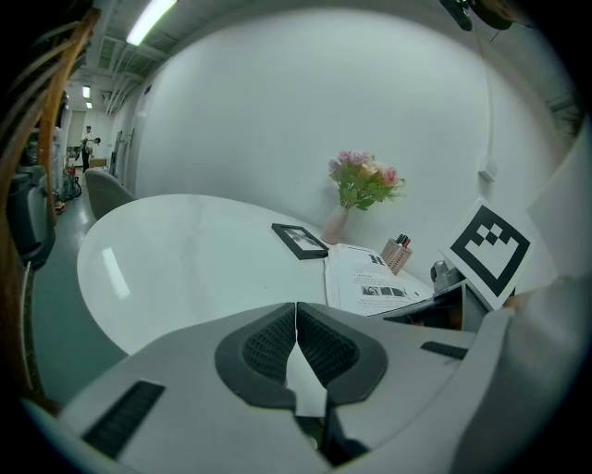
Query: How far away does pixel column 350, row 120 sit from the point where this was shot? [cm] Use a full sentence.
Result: From where the picture was taken, pixel column 350, row 120 is about 45.1cm away.
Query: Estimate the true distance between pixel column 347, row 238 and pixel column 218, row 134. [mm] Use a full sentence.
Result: In the real scene, pixel column 347, row 238 and pixel column 218, row 134 are separated by 891mm, point to point.
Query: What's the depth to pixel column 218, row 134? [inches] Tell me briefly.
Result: Pixel column 218, row 134 lies at roughly 25.3in from the camera.
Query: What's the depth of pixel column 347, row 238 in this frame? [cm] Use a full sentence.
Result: From the viewpoint of this photo, pixel column 347, row 238 is 57.3cm away.
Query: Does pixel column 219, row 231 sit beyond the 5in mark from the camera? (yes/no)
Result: yes
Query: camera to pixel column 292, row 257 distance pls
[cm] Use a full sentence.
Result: Relative to the camera, pixel column 292, row 257 sits at a depth of 29.8cm.
